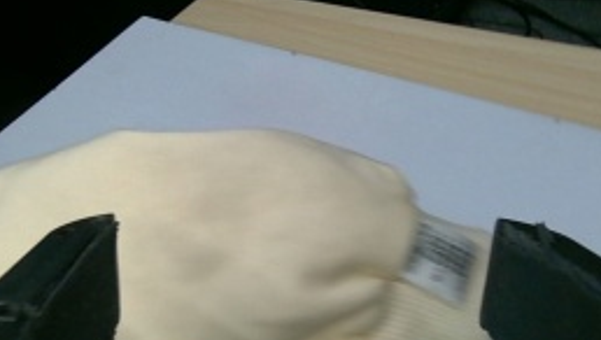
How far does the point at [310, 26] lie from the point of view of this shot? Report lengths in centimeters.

I'd estimate 48.0 cm.

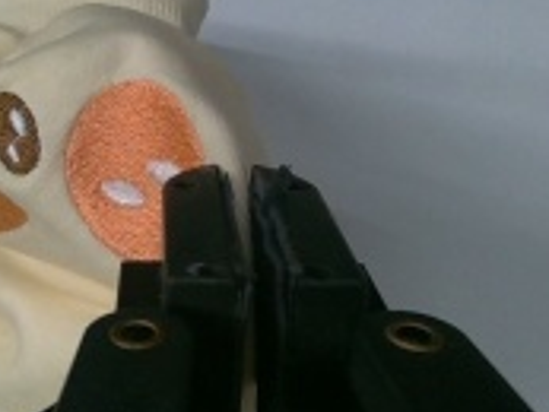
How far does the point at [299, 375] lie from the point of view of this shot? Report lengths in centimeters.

I'd estimate 7.7 cm.

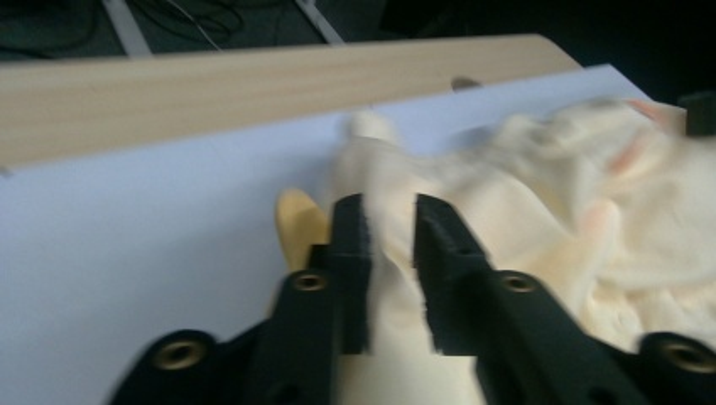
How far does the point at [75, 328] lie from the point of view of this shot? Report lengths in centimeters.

I'd estimate 13.2 cm.

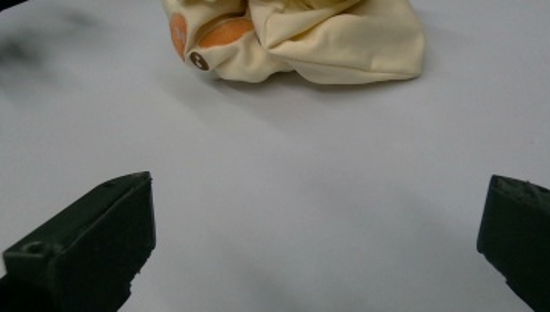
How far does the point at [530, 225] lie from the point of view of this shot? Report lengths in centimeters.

I'd estimate 7.1 cm.

